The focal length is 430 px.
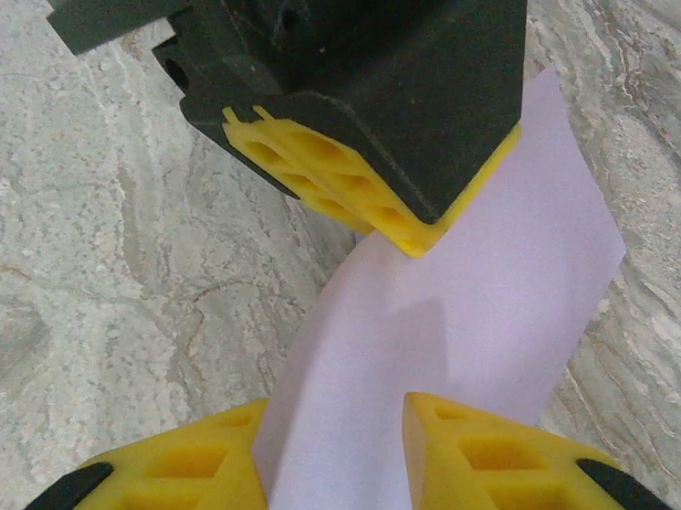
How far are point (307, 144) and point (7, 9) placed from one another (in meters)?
0.184

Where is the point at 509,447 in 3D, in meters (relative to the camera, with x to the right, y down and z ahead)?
(0.028, 0.032, 0.071)

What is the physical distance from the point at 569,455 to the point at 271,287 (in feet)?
0.352

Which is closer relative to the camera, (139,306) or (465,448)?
(465,448)

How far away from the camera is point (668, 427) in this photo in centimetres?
17.1

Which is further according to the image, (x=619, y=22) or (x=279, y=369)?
(x=619, y=22)

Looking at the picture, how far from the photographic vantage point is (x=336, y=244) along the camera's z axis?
16.8 centimetres

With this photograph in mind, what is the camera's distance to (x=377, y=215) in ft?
0.312

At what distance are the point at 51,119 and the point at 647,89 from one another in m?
0.354

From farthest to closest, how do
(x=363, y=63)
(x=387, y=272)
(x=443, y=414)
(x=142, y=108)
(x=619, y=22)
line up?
1. (x=619, y=22)
2. (x=142, y=108)
3. (x=387, y=272)
4. (x=443, y=414)
5. (x=363, y=63)

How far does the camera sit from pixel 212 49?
6.1 centimetres

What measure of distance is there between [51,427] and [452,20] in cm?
13.7

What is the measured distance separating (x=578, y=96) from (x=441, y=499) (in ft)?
0.914

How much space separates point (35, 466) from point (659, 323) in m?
0.242

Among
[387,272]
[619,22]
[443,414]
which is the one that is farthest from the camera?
[619,22]

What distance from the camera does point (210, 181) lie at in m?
0.165

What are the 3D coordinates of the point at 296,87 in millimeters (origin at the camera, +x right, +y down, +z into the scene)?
(-6, -24, 60)

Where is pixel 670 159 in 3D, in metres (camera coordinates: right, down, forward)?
(0.203, -0.059, 0.263)

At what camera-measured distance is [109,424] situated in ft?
0.393

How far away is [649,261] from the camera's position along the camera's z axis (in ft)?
0.702

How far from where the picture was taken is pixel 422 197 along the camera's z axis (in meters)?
0.076

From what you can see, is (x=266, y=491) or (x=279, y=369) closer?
(x=266, y=491)

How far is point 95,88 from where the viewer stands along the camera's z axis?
0.170 metres
